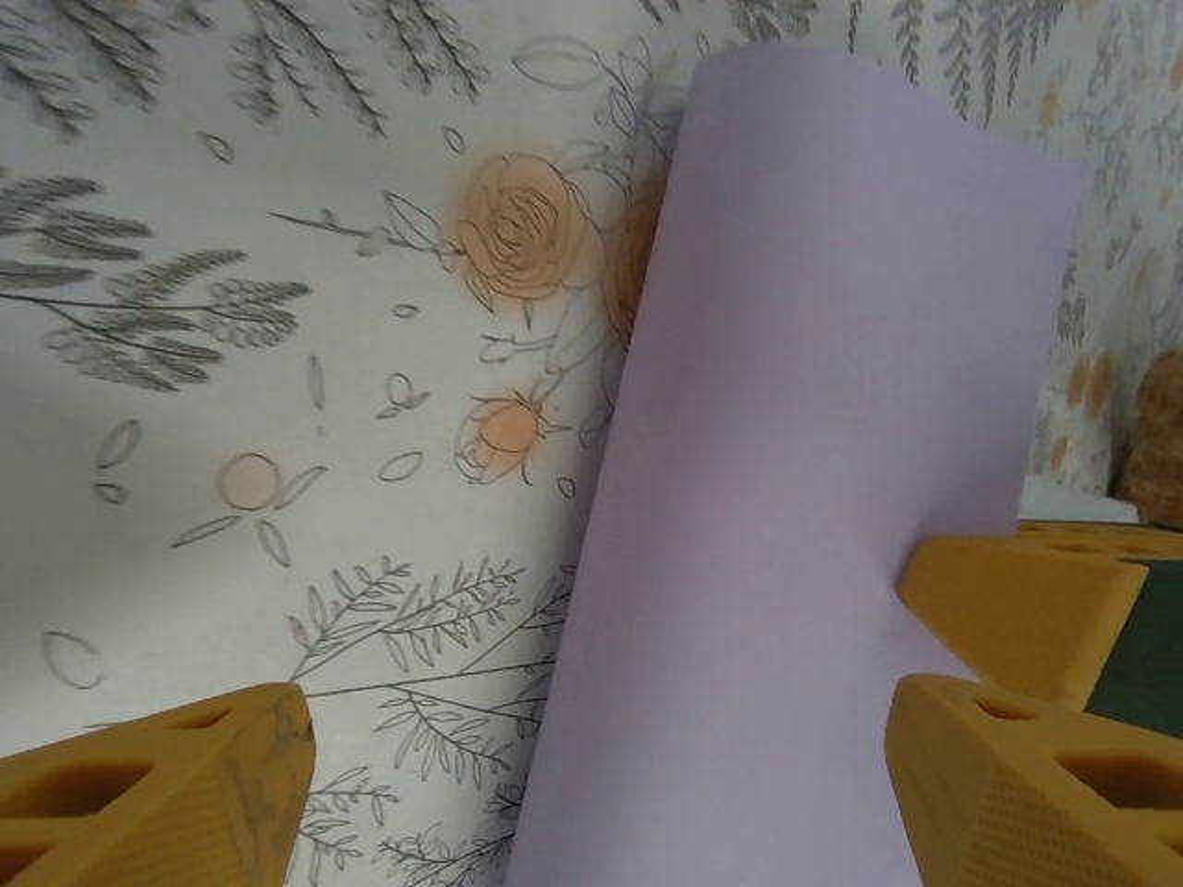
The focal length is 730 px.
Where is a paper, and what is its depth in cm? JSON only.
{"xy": [843, 333], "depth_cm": 13.4}
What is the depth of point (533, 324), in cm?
14.2
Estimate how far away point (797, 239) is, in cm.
12.8
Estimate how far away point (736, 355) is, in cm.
13.2
